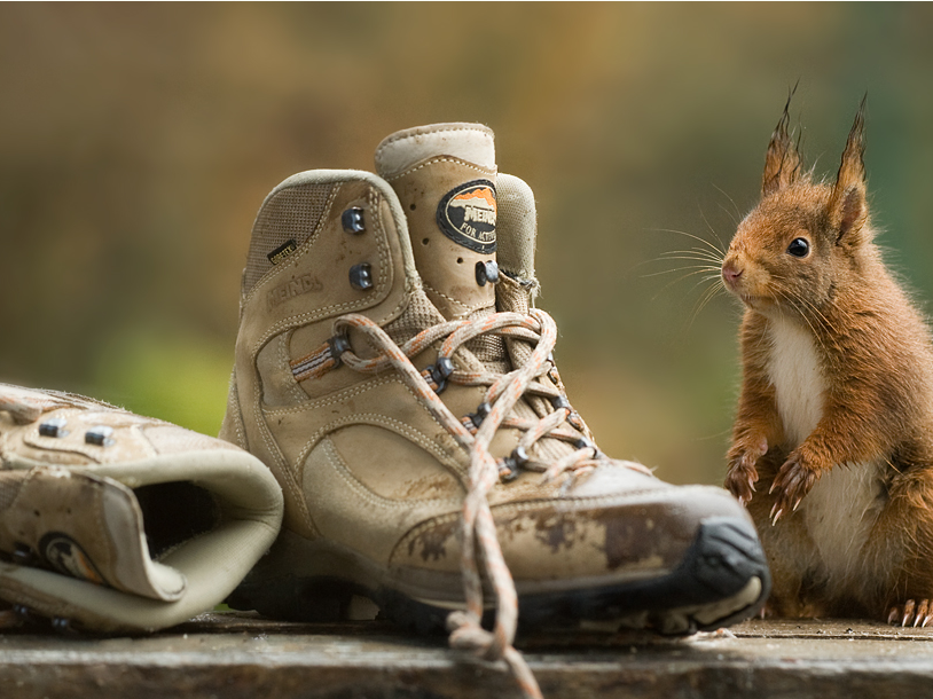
1. Is it the hiking boot seen at 446,417 or point 930,529 that's closer to the camera?
The hiking boot seen at 446,417.
2. Let me check the distance from the boot tongue seen at 447,210 to the hiking boot seen at 446,417.
Around 0.099 m.
3. Q: distance between the black rubber sole seen at 659,596 and point 316,559?
Around 0.171 m.
4. What's the camera depth reading for the black rubber sole?
Around 0.654 m.
5. For this image, determine the depth of the boot tongue seen at 447,210.
Around 0.751 m.
6. What distance separates point 316,559 from the camera?
Around 0.748 m.
7. Length of the straight line joining point 930,529 and point 313,331?
Around 0.333 m.
